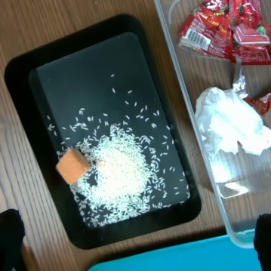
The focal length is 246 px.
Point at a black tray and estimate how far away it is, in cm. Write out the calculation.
Location: (21, 83)
Opposite edges: (67, 36), (138, 236)
Size in the image = √((138 − 67)² + (236 − 36)²) = 212 px
Physical size ≈ 27.7 cm
Distance = focal length × physical size ÷ size in the image = 246 × 27.7 ÷ 212 = 32.1 cm
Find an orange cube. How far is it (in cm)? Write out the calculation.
Location: (73, 166)
Opposite edges: (61, 176), (83, 155)
Size in the image = √((83 − 61)² + (176 − 155)²) = 30 px
Physical size ≈ 4.1 cm
Distance = focal length × physical size ÷ size in the image = 246 × 4.1 ÷ 30 = 33.6 cm
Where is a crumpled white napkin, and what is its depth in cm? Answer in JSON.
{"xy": [234, 129], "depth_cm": 27.9}
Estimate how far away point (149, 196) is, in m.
0.352
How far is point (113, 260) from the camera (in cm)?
36.7
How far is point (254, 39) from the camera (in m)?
0.282
